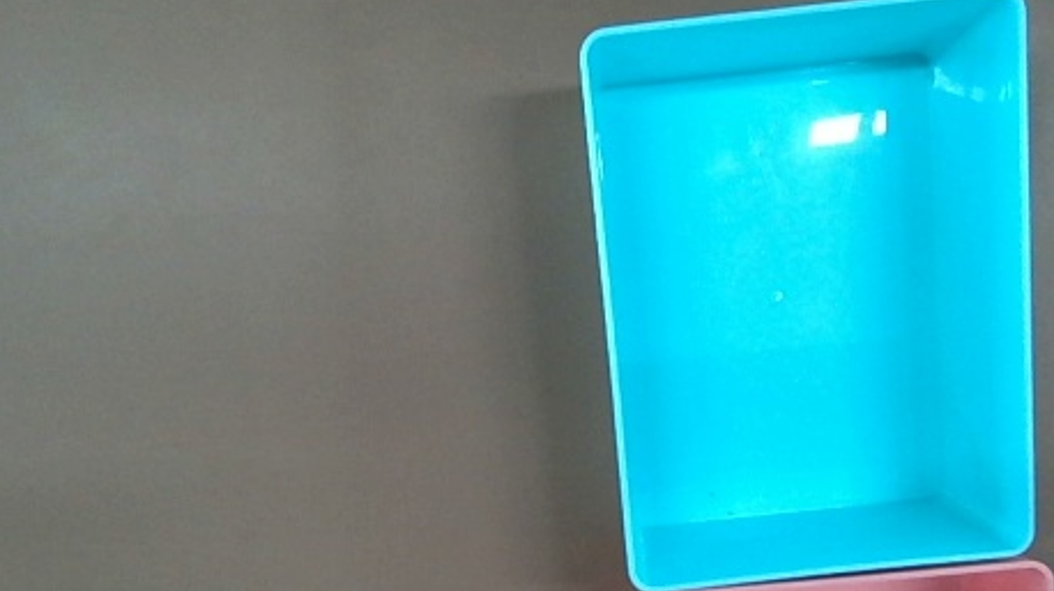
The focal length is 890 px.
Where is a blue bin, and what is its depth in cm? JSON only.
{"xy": [813, 238], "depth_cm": 59.0}
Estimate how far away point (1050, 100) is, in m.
0.576
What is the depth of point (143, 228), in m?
0.594
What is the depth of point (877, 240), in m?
0.590
